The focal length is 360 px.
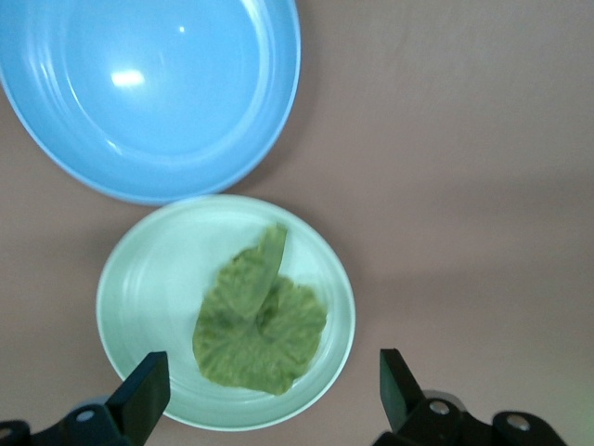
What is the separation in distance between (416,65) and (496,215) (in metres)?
0.137

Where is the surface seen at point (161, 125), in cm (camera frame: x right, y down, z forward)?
(-10.3, -7.4, 26.7)

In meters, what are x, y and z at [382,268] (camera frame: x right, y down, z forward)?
(0.071, 0.038, 0.305)

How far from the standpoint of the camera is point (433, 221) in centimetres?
29.6

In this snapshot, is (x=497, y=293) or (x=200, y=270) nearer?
(x=200, y=270)

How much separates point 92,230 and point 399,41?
0.938 feet

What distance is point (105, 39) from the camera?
25.4cm

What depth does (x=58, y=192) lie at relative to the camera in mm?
289

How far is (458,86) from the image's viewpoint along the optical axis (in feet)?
0.893

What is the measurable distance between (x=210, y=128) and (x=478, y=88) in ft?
0.675

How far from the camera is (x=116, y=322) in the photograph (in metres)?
0.292

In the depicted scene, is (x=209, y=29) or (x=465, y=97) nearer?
(x=209, y=29)

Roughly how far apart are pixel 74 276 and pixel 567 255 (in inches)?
16.66

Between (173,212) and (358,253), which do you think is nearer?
(173,212)

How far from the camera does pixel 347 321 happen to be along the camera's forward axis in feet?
0.950

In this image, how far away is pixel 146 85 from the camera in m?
0.261

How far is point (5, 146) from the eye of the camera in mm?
280

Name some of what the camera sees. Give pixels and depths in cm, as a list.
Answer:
- green plate (131,289): 29.2 cm
- lettuce (259,321): 29.1 cm
